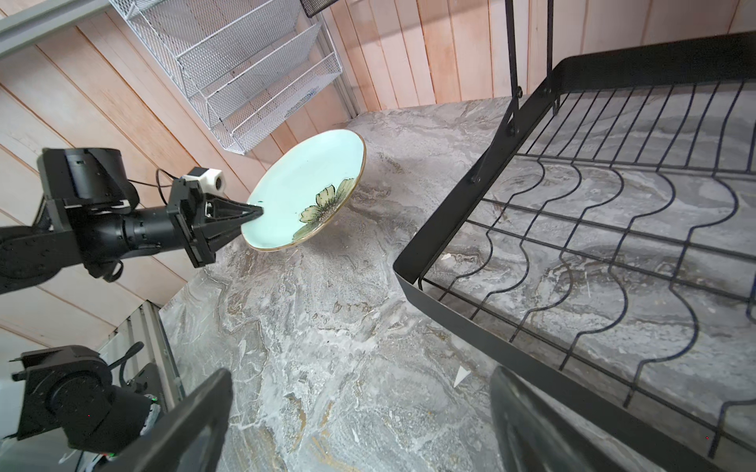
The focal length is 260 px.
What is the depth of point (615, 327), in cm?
21.7
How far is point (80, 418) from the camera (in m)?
0.277
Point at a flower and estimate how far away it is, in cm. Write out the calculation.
Location: (329, 199)
Edges: (293, 241), (347, 178)
Apparent span = sqrt((347 - 293)**2 + (241 - 178)**2) = 83 px
Physical span ~ 10.6 cm
Distance = focal length * physical span / apparent span = 260 * 10.6 / 83 = 33.2 cm
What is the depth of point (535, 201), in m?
0.327
